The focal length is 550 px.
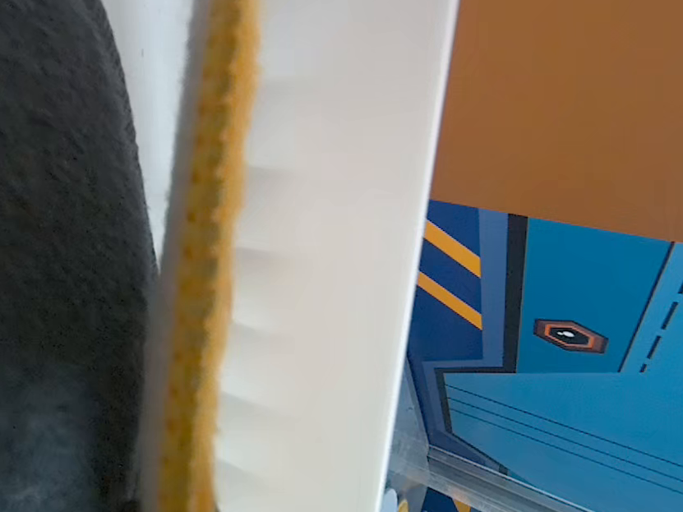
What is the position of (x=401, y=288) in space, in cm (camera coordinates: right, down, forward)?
(1.3, 0.7, 15.0)

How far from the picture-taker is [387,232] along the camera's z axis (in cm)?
14.7

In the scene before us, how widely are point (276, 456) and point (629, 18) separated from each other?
0.662ft

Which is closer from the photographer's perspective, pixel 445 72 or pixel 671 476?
pixel 445 72

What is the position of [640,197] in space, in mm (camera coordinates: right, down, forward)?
(138, -28, 325)

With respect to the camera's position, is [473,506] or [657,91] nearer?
[657,91]

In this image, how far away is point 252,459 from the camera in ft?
0.567

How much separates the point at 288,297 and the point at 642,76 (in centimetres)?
18.7

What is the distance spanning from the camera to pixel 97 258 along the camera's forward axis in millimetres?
112

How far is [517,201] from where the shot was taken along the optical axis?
359 mm

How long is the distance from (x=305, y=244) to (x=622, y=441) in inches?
20.97

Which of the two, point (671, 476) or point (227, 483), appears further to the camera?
point (671, 476)

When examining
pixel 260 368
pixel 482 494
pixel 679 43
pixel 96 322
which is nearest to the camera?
pixel 96 322

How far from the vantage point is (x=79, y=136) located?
101mm

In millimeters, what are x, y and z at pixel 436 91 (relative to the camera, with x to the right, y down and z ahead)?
(20, -36, 137)

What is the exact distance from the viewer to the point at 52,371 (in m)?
0.103

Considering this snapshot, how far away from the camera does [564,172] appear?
32.7 cm

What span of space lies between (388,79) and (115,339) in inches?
3.41

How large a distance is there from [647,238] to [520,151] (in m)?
0.082

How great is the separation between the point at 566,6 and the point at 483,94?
56 mm

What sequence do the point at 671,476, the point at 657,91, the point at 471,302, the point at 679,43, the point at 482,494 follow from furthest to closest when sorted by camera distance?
the point at 482,494
the point at 671,476
the point at 471,302
the point at 657,91
the point at 679,43

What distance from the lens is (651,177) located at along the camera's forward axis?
313 millimetres

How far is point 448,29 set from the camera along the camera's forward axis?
133 mm
